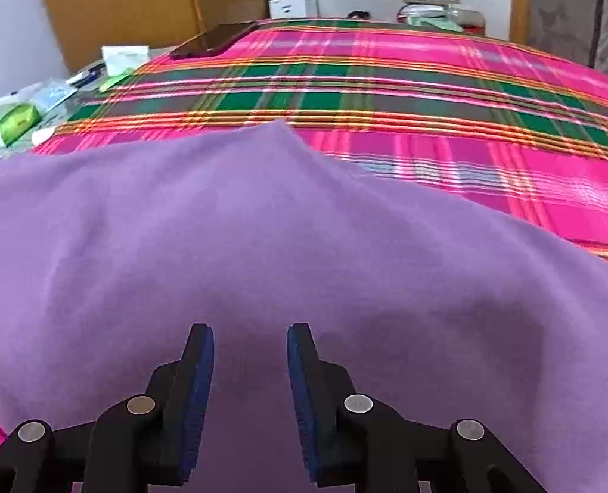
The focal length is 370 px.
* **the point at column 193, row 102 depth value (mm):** 334
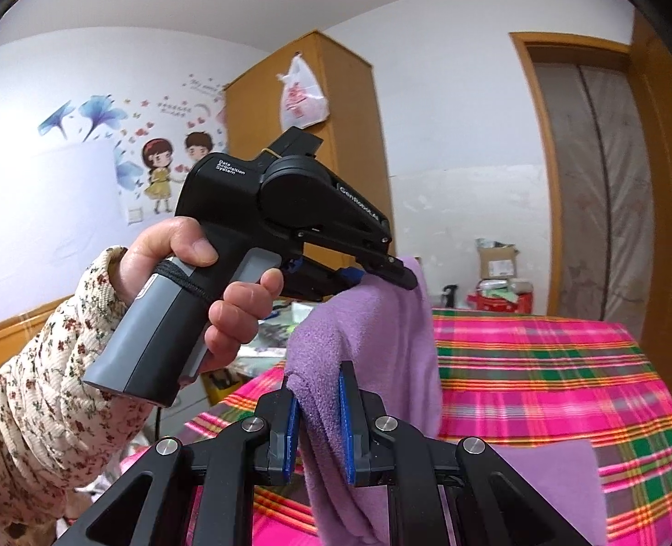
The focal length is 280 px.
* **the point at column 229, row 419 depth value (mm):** 378
